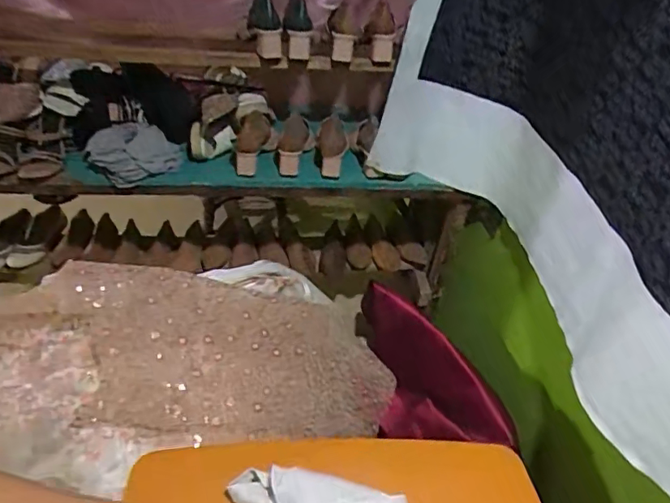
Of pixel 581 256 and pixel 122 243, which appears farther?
pixel 122 243

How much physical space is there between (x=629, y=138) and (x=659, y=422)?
1.478 feet

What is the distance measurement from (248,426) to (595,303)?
24.30 inches

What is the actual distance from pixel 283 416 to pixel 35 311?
0.426 meters

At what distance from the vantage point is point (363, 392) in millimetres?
1129

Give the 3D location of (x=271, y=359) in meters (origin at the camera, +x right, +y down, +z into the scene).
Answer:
(-0.106, 0.181, 0.930)

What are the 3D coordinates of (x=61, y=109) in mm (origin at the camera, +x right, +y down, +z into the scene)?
(-693, -360, 1412)

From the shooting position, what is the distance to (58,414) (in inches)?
32.08

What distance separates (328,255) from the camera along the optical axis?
179.0 centimetres

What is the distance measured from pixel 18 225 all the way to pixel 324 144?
100.5 centimetres

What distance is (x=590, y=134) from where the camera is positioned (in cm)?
102.6

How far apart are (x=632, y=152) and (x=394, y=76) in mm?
618

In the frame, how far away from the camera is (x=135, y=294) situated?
2.938 feet

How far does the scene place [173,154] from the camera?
4.403 ft

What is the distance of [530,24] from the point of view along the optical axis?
4.435ft

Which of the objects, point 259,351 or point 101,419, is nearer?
point 101,419

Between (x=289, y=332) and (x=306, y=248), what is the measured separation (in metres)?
0.798

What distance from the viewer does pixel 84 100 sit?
54.93 inches

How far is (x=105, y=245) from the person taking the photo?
1744mm

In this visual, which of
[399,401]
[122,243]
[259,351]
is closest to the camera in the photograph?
[259,351]

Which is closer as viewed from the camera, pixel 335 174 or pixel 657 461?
pixel 657 461

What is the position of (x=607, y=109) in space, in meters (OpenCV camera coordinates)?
(0.477, -0.249, 0.975)

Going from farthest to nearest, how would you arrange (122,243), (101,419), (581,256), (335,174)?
(122,243)
(335,174)
(581,256)
(101,419)
